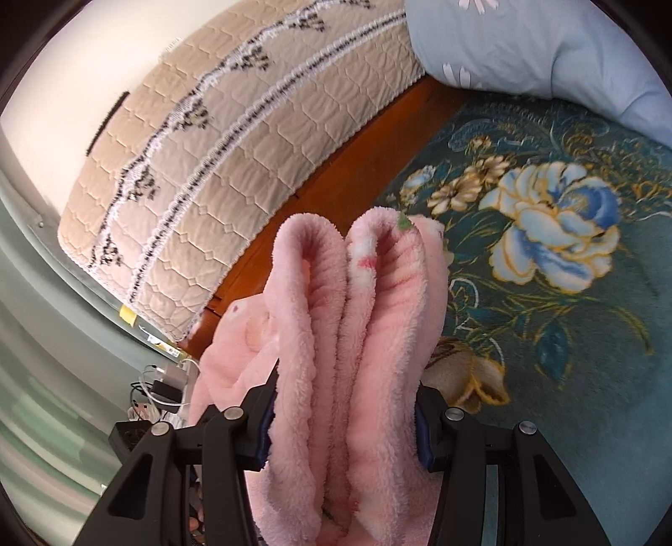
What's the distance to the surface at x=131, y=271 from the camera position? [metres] Approximately 0.394 metres.
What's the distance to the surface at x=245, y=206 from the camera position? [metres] Approximately 0.425 metres.
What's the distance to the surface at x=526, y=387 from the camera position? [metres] Approximately 0.152 metres.
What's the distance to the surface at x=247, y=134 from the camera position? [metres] Approximately 0.371 metres.
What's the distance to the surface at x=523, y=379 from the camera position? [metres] Approximately 0.157 metres.
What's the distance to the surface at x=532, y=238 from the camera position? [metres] Approximately 0.210 metres.
